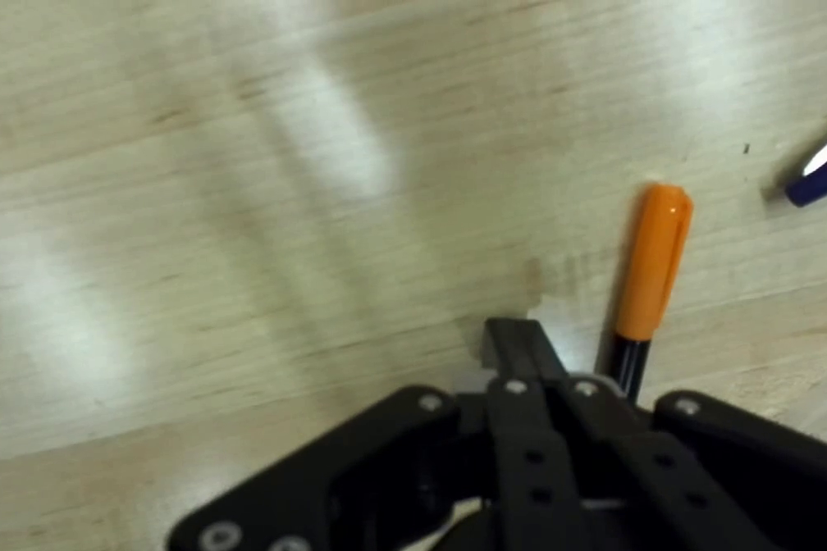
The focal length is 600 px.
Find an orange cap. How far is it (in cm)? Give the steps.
Pixel: (669, 206)
Opposite edges: (635, 340), (673, 186)
Size in pixels = sqrt((673 - 635)^2 + (340 - 186)^2) = 159 px
Physical size: about 4.2 cm
Distance from the camera = focal length * physical size / size in pixels = 600 * 4.2 / 159 = 15.8 cm
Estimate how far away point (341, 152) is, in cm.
15.4
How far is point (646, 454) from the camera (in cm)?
9.7
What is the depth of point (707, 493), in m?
0.09
